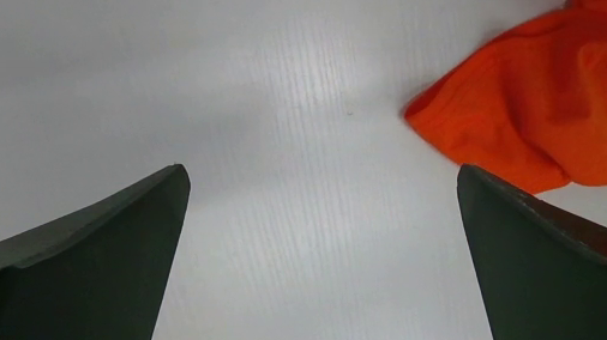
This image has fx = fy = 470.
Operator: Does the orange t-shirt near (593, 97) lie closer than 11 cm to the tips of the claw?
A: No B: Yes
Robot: A: No
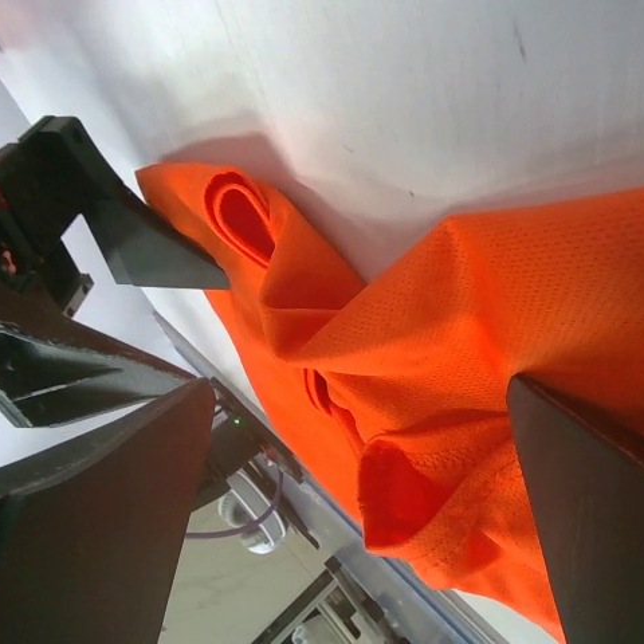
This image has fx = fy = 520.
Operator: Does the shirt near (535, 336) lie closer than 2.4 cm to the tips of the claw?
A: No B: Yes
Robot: A: No
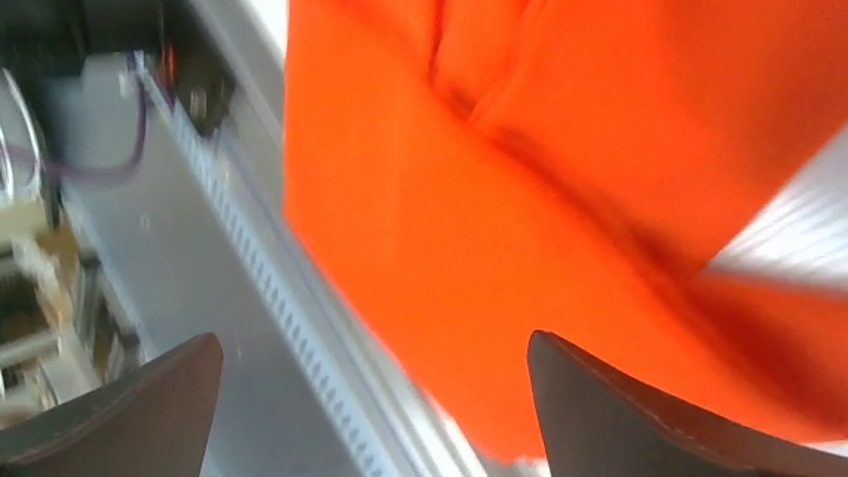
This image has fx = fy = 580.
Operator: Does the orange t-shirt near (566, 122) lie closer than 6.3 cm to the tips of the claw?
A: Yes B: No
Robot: B: No
